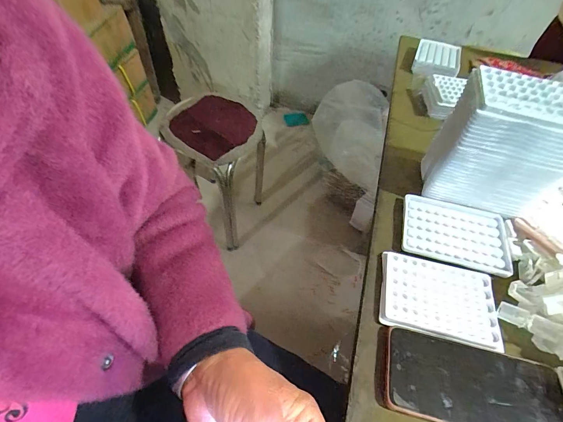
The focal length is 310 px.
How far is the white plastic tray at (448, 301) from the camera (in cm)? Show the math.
Edges: (382, 253), (504, 351)
Real size ~ 17.7 cm
Size in the image = sqrt((504 - 382)**2 + (351 - 253)**2) = 156 px
Depth = focal length * real size / size in the image = 310 * 17.7 / 156 = 35.2 cm
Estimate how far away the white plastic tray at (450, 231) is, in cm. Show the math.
Edges: (402, 220), (510, 248)
Real size ~ 14.5 cm
Size in the image = sqrt((510 - 402)**2 + (248 - 220)**2) = 112 px
Depth = focal length * real size / size in the image = 310 * 14.5 / 112 = 40.1 cm
